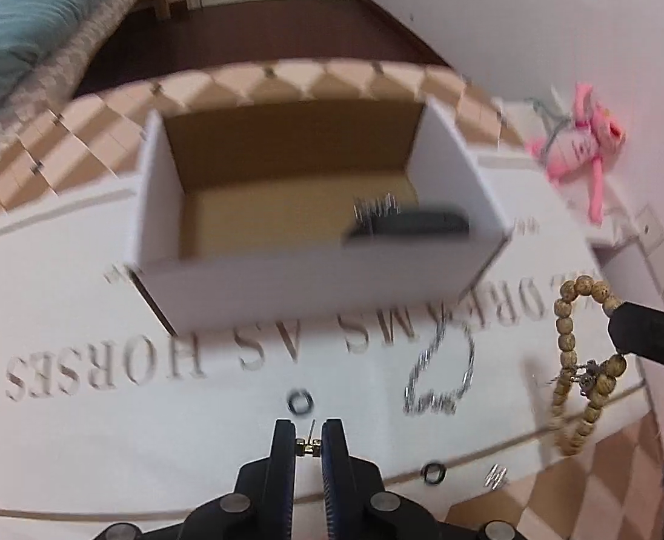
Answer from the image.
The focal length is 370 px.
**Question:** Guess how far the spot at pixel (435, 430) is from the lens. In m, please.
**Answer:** Depth: 0.183 meters.

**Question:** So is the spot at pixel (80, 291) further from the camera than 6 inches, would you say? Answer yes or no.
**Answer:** Yes

